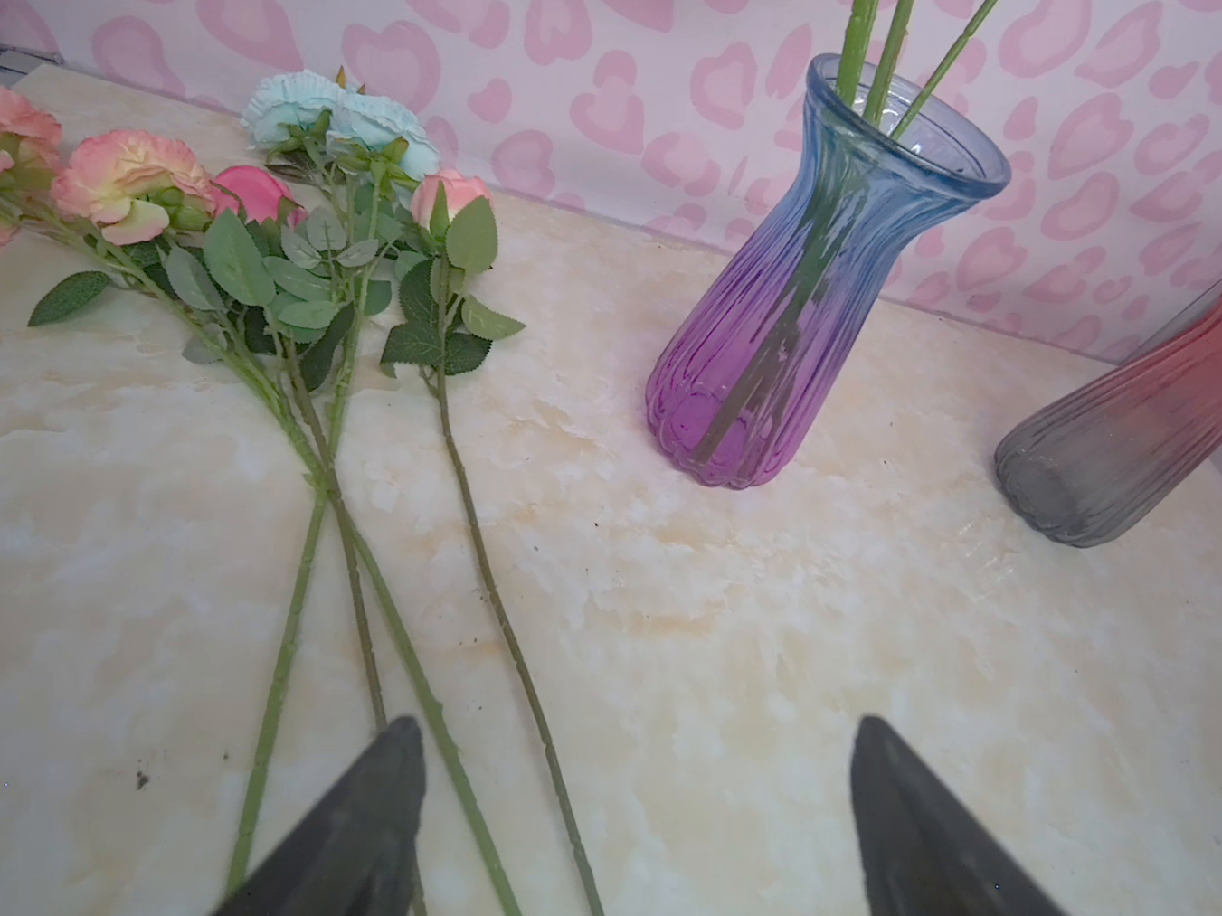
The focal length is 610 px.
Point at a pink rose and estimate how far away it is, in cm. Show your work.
Position in the image: (134, 181)
Endpoints: (122, 131), (144, 240)
Apparent size = sqrt((144 - 122)**2 + (240 - 131)**2) = 111 px
True size ~ 6.1 cm
Distance = focal length * true size / apparent size = 610 * 6.1 / 111 = 33.5 cm
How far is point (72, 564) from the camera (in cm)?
25.3
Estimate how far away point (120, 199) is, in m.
0.323
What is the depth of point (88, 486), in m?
0.273
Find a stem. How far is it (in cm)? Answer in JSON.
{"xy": [580, 859], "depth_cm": 24.6}
